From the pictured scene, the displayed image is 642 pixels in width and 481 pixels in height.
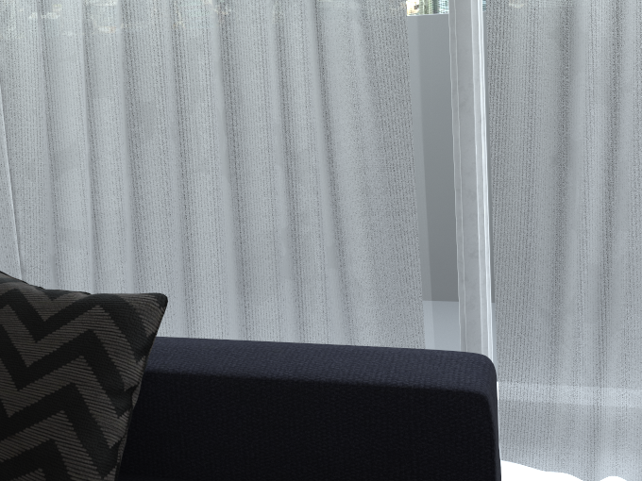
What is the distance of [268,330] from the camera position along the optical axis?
7.32ft

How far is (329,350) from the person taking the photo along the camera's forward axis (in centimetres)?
161

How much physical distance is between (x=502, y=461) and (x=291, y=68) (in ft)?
3.66

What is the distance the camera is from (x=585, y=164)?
6.28 ft

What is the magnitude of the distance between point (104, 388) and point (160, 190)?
2.72 ft

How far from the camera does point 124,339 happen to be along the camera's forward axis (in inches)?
58.9

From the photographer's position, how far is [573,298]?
78.1 inches

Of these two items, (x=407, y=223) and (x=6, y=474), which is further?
(x=407, y=223)

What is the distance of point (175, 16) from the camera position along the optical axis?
6.67 ft

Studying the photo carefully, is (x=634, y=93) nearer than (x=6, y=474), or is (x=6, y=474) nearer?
(x=6, y=474)

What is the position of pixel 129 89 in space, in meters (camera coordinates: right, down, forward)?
(-0.49, -0.39, 2.09)

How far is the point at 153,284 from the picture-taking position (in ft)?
7.39

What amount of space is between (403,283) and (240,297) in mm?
420

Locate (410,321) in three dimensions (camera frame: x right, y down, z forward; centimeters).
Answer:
(22, 20, 213)

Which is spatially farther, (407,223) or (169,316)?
(169,316)

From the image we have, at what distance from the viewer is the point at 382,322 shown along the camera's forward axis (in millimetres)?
2155

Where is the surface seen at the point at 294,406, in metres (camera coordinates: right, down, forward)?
(-0.05, 0.29, 1.52)

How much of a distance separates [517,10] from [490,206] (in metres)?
0.54

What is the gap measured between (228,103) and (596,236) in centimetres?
92

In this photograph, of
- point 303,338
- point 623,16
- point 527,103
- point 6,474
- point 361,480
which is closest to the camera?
point 6,474

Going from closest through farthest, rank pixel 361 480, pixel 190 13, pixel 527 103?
pixel 361 480
pixel 527 103
pixel 190 13

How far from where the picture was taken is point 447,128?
6.83 feet

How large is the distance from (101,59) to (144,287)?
616 millimetres
